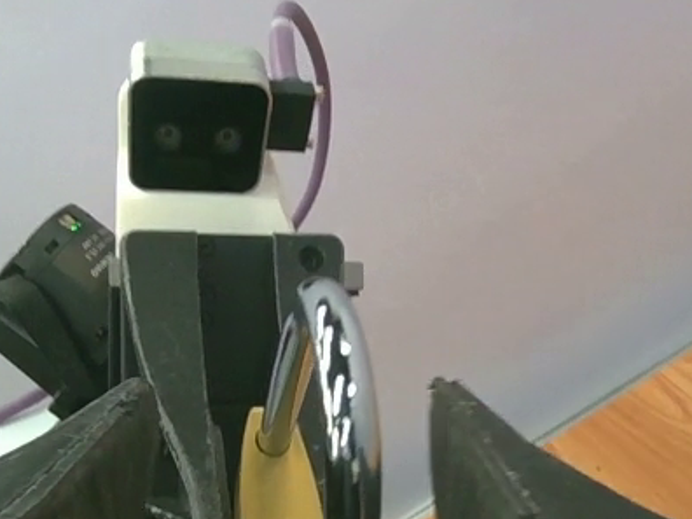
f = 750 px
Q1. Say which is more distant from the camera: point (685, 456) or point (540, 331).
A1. Point (540, 331)

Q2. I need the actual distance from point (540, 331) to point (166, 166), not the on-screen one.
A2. 621 mm

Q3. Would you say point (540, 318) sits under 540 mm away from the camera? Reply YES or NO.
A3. NO

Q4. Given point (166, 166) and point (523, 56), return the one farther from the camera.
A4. Point (523, 56)

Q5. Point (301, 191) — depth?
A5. 698 mm

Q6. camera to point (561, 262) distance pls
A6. 774 mm

